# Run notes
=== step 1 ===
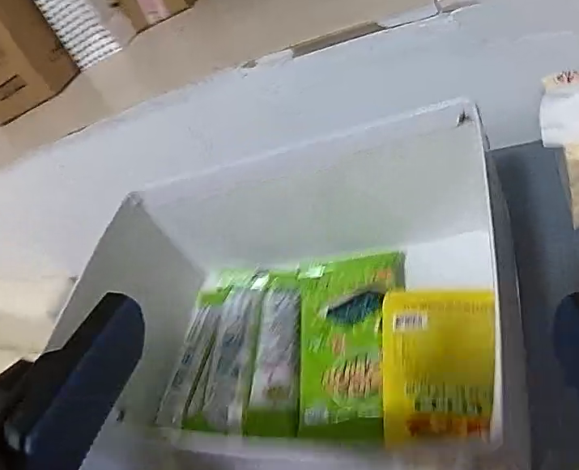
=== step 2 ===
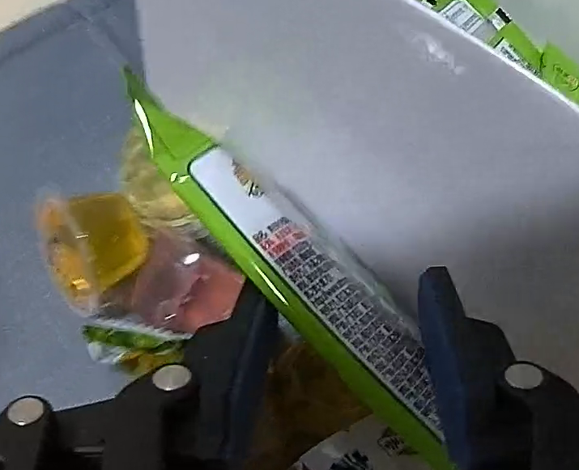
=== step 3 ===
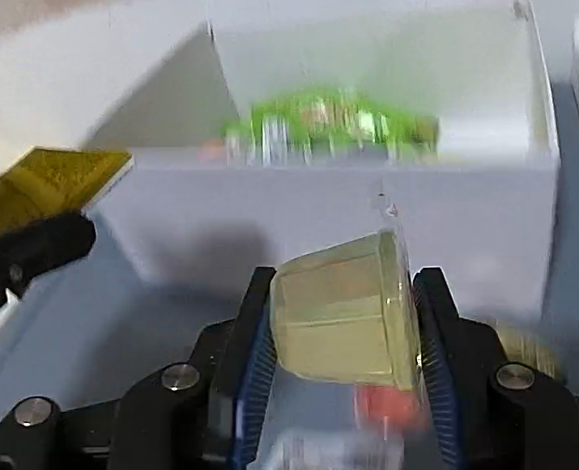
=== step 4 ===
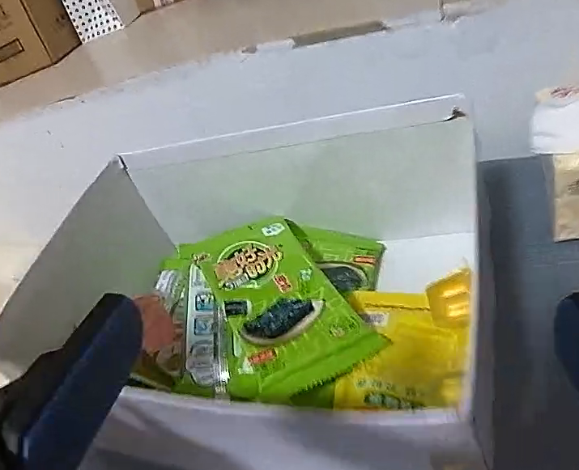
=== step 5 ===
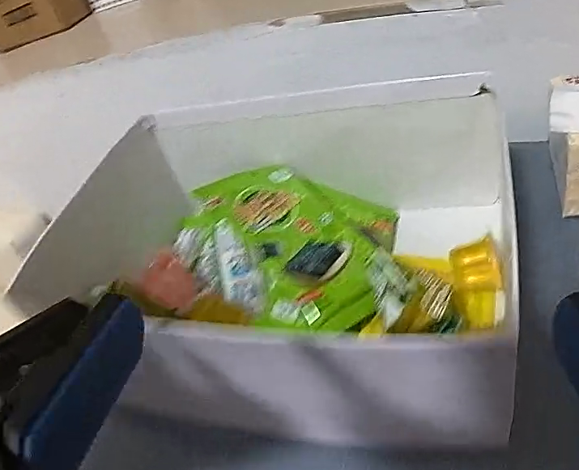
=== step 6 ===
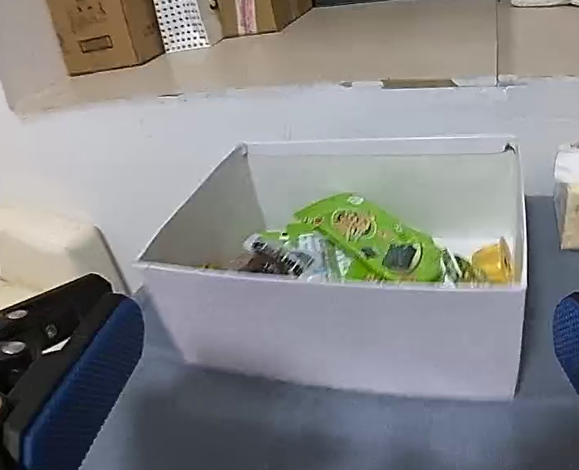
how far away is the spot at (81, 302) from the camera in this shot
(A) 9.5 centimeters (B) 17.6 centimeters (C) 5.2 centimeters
B
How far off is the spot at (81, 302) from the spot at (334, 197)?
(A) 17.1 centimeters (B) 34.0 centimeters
B
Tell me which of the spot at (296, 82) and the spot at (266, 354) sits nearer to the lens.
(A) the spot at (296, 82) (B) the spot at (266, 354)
B
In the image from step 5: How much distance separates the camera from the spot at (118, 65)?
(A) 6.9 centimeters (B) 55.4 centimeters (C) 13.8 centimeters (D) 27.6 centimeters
B
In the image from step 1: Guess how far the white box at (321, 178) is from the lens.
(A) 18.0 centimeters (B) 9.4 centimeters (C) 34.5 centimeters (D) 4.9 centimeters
C
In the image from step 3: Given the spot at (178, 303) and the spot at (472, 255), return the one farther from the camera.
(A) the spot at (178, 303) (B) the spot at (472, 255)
A
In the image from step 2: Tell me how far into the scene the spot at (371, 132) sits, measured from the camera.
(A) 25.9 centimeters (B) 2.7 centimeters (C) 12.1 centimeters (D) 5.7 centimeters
C
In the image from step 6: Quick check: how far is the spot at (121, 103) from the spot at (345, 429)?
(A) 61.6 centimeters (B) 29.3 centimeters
A
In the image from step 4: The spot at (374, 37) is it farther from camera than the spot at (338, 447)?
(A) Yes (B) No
A
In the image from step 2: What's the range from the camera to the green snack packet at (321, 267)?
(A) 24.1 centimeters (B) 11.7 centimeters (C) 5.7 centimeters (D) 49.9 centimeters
B
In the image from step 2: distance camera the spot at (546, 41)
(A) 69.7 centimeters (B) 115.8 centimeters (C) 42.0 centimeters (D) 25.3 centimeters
D
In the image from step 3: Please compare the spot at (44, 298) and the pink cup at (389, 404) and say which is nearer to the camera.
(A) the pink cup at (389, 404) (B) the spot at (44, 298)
A
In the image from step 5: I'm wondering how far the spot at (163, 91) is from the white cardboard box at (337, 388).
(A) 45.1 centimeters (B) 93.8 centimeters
A
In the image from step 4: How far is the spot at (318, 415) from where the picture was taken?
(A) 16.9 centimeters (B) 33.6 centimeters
A
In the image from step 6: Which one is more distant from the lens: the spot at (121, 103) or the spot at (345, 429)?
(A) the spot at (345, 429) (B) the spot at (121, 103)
B
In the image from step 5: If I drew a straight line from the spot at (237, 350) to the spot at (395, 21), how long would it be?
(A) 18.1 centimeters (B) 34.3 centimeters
B
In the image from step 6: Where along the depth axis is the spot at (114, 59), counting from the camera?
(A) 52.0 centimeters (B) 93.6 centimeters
B
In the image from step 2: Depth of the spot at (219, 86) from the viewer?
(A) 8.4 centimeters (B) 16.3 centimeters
B
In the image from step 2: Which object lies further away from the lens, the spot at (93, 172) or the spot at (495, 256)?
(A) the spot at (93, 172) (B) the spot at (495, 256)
A
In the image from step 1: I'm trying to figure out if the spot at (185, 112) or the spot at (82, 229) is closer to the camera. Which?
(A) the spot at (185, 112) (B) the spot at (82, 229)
A
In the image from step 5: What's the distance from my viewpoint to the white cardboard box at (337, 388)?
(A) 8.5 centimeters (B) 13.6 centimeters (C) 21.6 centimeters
C
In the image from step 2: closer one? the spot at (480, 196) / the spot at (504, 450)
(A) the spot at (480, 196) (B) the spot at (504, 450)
B
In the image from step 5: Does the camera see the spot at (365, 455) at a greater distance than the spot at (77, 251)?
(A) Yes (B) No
B
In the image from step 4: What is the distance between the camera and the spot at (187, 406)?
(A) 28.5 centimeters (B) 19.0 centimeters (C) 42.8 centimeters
B
